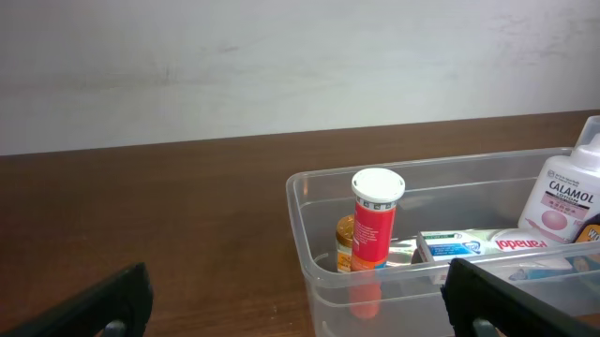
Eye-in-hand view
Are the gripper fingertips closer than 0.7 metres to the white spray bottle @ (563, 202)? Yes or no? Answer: Yes
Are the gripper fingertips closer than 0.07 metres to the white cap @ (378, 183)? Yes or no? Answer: No
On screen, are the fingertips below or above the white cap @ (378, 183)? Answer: Below
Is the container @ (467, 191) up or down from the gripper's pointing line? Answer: Down
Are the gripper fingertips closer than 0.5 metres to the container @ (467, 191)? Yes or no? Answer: Yes
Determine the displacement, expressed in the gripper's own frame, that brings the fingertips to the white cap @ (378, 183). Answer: Right by 0.052 metres; down by 0.026 metres; forward by 0.107 metres
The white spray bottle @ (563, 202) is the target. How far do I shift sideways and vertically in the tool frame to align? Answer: Right by 0.266 metres; down by 0.092 metres
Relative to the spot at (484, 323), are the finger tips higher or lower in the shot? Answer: Higher
